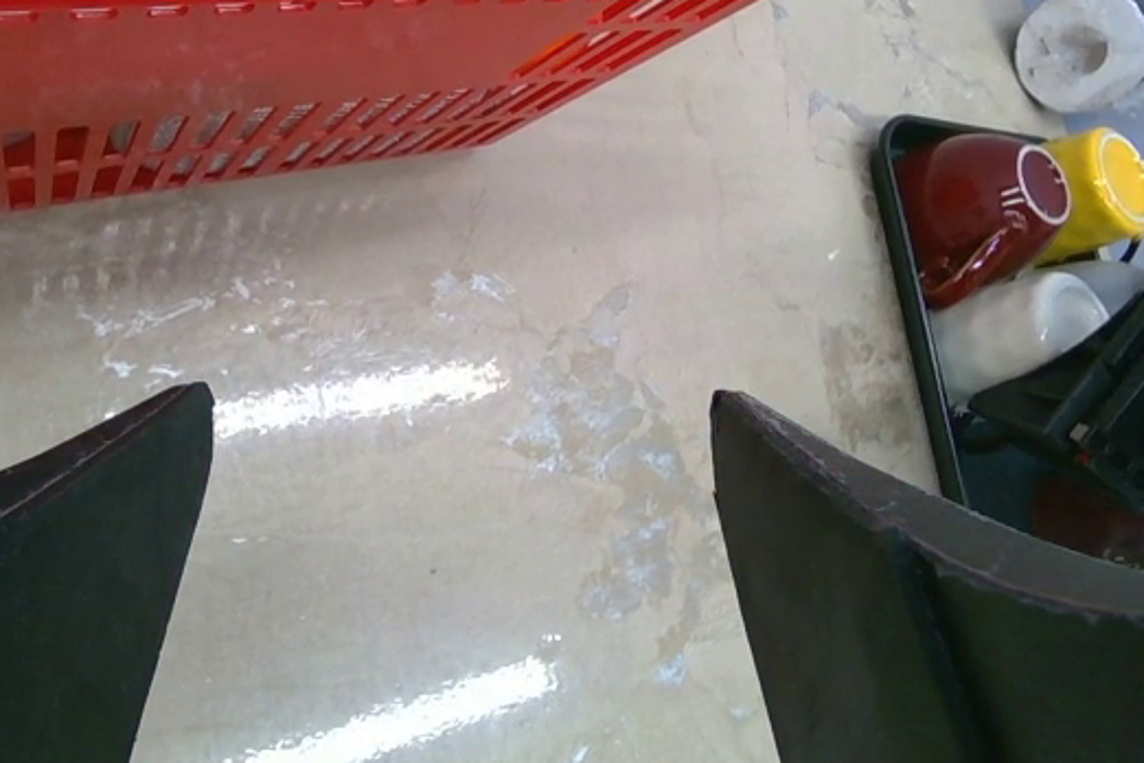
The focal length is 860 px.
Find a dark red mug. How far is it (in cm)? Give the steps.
Pixel: (985, 196)
Opposite edges: (911, 237), (1064, 176)
Span in the image = sqrt((1064 - 911)^2 + (237 - 176)^2) = 165 px
Physical span: about 10.4 cm
Distance from the camera = focal length * physical span / span in the image = 860 * 10.4 / 165 = 54.2 cm
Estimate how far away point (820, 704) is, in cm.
9.8
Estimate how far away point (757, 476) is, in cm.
12.1
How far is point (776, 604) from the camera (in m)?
0.113
